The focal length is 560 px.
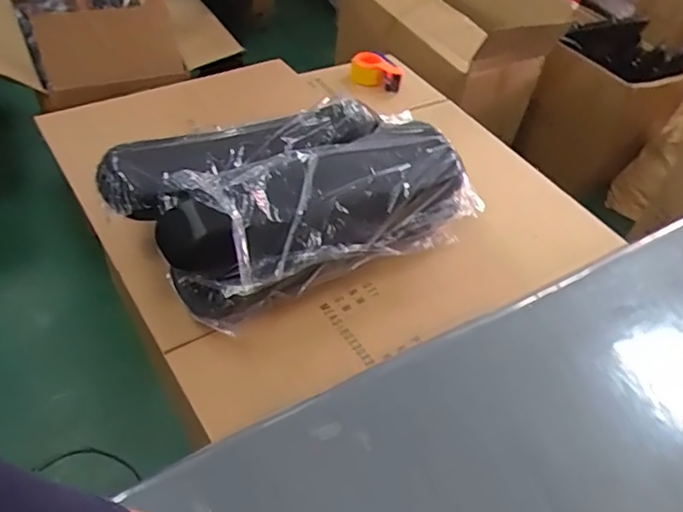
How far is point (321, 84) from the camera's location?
1.64 m

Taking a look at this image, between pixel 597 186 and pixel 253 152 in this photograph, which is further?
pixel 597 186

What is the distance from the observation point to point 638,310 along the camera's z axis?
2.613ft

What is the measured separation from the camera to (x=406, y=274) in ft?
3.70

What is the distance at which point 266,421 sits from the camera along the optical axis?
63.9 centimetres

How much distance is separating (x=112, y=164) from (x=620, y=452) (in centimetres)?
88.6

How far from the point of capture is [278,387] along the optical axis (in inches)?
41.24

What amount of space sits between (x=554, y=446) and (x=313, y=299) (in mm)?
512

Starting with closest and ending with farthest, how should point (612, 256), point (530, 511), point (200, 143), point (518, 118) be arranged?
1. point (530, 511)
2. point (612, 256)
3. point (200, 143)
4. point (518, 118)

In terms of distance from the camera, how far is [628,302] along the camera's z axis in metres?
0.80

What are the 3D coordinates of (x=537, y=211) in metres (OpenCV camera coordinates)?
(0.460, -0.103, 1.312)

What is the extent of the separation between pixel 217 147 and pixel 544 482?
2.627ft

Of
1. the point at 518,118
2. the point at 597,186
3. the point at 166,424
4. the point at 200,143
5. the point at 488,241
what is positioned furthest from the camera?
the point at 597,186

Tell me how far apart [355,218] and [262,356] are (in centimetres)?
30.6

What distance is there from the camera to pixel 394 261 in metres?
1.12

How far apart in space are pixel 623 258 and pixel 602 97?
1.22 meters

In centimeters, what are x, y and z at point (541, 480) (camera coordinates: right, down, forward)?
(22.1, 24.8, 61.6)

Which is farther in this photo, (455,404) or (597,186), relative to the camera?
(597,186)

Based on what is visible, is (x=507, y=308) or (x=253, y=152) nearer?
(x=507, y=308)

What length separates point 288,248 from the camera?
3.152 feet

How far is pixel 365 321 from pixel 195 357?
320 millimetres

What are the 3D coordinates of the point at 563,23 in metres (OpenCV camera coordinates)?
(0.680, -0.711, 1.712)

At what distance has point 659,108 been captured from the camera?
78.12 inches
